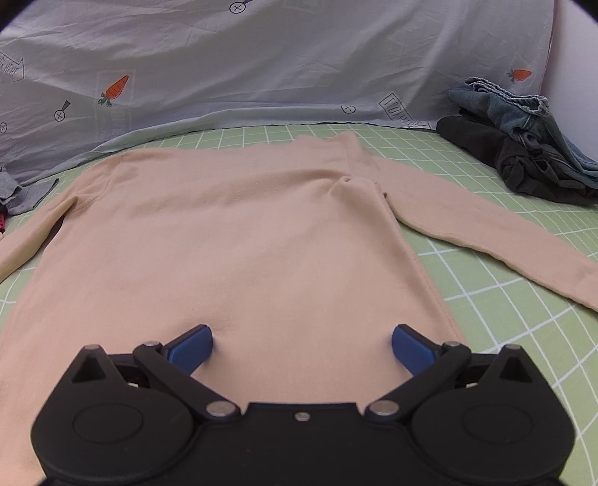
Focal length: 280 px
Q: Is the spot at x=395, y=31 in excess of 20 centimetres from the lens?
A: Yes
Q: Would you say the spot at x=493, y=52 is behind the spot at x=523, y=167, depth-wise, from the camera's view?
A: Yes
Q: The spot at x=189, y=46 or the spot at x=273, y=97, farther from camera?
A: The spot at x=273, y=97
Q: 80 centimetres — is the spot at x=135, y=48 closer than that to the camera?
A: Yes
Q: I'd like to know the distance between the spot at x=273, y=97 and the spot at x=189, y=46. Report lengths in centimetres. Roughly is fine. Don't use digits.
A: Nineteen centimetres
Q: Tell me the distance from the viewpoint to the spot at x=487, y=227. Report lengths in centimetres. Roughly is fine. Don't use digits.
A: Twenty-five centimetres
